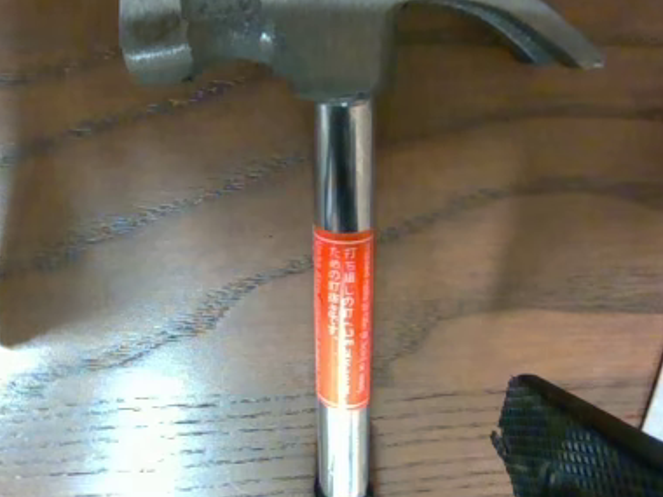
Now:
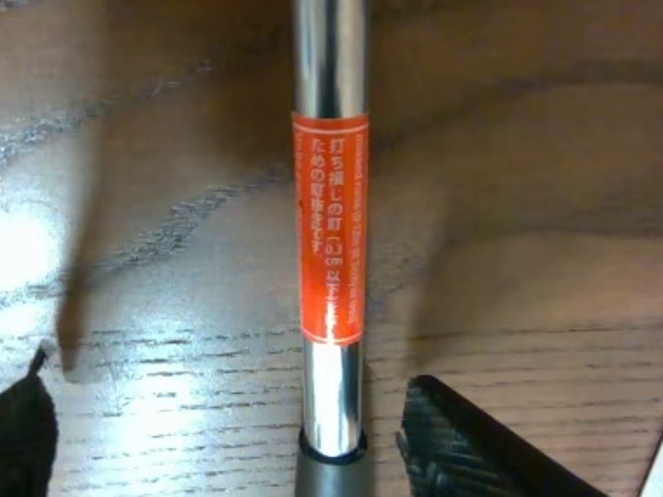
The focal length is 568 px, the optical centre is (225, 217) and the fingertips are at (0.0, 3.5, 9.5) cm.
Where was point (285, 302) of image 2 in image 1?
[301, 370]
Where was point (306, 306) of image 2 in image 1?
[321, 377]
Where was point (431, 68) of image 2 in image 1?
[421, 184]
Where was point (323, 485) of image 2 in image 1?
out of view
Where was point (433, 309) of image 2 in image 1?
[425, 374]
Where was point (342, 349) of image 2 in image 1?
[353, 413]
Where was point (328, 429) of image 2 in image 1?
[340, 480]
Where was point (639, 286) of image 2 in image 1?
[597, 353]
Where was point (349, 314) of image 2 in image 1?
[359, 384]
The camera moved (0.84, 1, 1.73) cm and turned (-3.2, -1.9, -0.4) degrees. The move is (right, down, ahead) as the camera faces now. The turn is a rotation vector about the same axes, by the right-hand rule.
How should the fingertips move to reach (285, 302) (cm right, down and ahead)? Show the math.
In image 1: (301, 370)
Lens distortion: small
With the camera's turn undone = (301, 370) rotated by (3.2, 1.9, 0.4) degrees = (318, 338)
Disparity in y = 338 − 302 = 36 px
Pixels from centre = 338 − 217 = 121 px
Depth = (focal length × move down − pixels from centre × move ahead) ÷ disparity = (568 × 1 − 121 × 1.73) ÷ 36 = (568 − 209.33) ÷ 36 = 358.67 ÷ 36 = 10.0 cm
Right of the camera = (x − centre x) × depth ÷ focal length = (285 − 225) × 10.0 ÷ 568 = 1.1 cm
Down from the camera = (y − centre y) × depth ÷ focal length = (302 − 217) × 10.0 ÷ 568 = 1.5 cm
Offset = (right, down, depth) − fingertips = (1.1, 1.5, 10.0) − (0.0, 3.5, 9.5) = (1.1, -2.0, 0.5) cm
Would the fingertips close on that exact spot? maybe
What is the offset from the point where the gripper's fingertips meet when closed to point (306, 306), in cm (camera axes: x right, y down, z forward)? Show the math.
In image 1: (321, 377)
Lens distortion: small
With the camera's turn undone = (321, 377) rotated by (3.2, 1.9, 0.4) degrees = (338, 345)
Disparity in y = 345 − 306 = 39 px
Pixels from centre = 345 − 217 = 128 px
Depth = (focal length × move down − pixels from centre × move ahead) ÷ disparity = (568 × 1 − 128 × 1.73) ÷ 39 = (568 − 221.44) ÷ 39 = 346.56 ÷ 39 = 8.9 cm
Right of the camera = (x − centre x) × depth ÷ focal length = (306 − 225) × 8.9 ÷ 568 = 1.3 cm
Down from the camera = (y − centre y) × depth ÷ focal length = (306 − 217) × 8.9 ÷ 568 = 1.4 cm
Offset = (right, down, depth) − fingertips = (1.3, 1.4, 8.9) − (0.0, 3.5, 9.5) = (1.3, -2.1, -0.6) cm
Would the fingertips close on that exact spot? no
